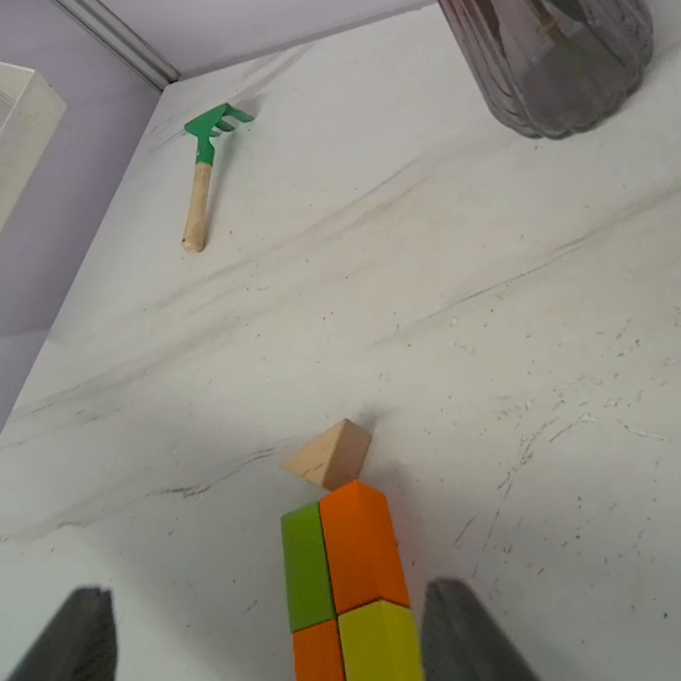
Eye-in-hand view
Work out how far the tan triangle @ (331, 456) is from the camera's viewpoint. Measure in millimetres. A rough figure will do. Reply in plain English. -> About 394 mm.
From this photo, how wide is the orange block @ (360, 544), in millimetres? A rough figure will do. Reply in plain English. -> 39 mm
Who's farther from the camera here, the yellow block @ (382, 674) or the green block @ (306, 567)? Reply in plain English. -> Probably the green block.
